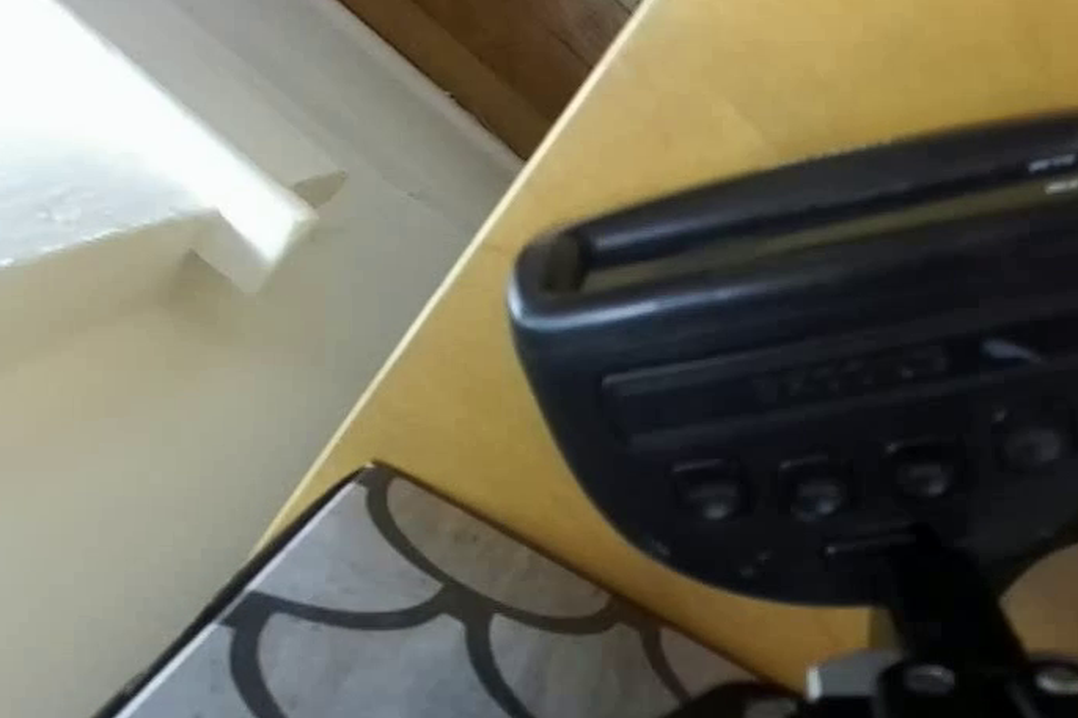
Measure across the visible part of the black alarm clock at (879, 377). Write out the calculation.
Physical size ≈ 5.6 cm
Edge pixels: (832, 156), (913, 536)
Apparent size = √((913 − 832)² + (536 − 156)²) = 389 px
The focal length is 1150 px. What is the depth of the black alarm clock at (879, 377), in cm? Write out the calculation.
Depth = focal length × physical size / apparent size = 1150 × 5.6 / 389 = 16.6 cm
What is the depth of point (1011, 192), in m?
0.152
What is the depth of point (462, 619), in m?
0.186
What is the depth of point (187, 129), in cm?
46.3
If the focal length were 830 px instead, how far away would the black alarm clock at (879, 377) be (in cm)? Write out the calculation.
Depth = focal length × physical size / apparent size = 830 × 5.6 / 389 = 11.9 cm
